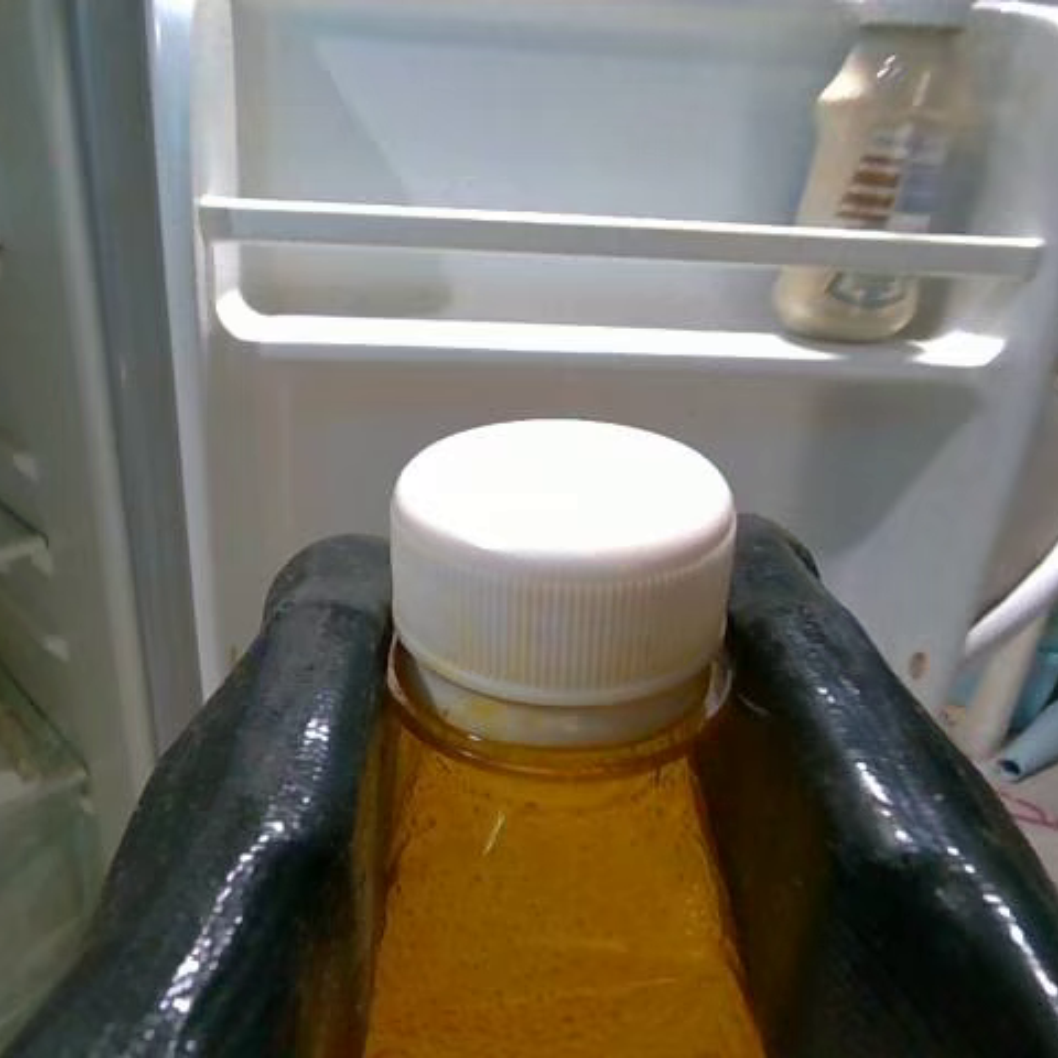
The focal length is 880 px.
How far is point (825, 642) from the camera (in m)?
0.069
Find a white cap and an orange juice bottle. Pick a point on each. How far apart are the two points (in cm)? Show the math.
White cap: at (563, 545), depth ~ 6.2 cm
Orange juice bottle: at (556, 920), depth ~ 7.4 cm
Offset across the image ~ 3.2 cm
Depth offset = 7.4 - 6.2 = 1.2 cm
Straight-line distance = sqrt(offset across the image**2 + depth offset**2) = sqrt(3.2**2 + 1.2**2) = 3.4 cm
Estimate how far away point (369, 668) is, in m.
0.069
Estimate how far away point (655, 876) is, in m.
0.072
